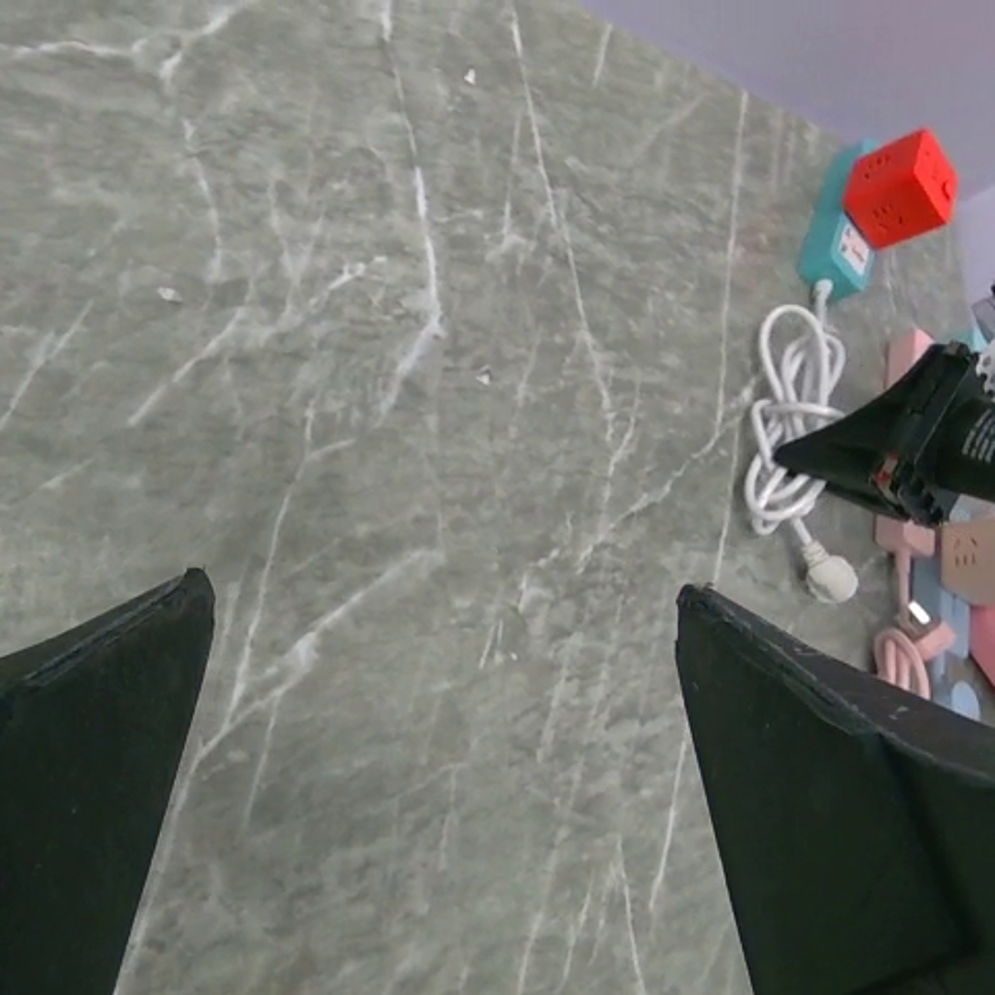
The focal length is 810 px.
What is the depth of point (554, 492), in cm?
48.4
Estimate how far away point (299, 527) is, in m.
0.394
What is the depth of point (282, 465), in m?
0.395
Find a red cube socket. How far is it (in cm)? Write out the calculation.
Pixel: (902, 185)
Opposite edges: (881, 147), (919, 234)
Size in the image = sqrt((919 - 881)**2 + (234 - 147)**2) = 95 px
True size ~ 8.0 cm
Depth = focal length * true size / size in the image = 810 * 8.0 / 95 = 68.2 cm
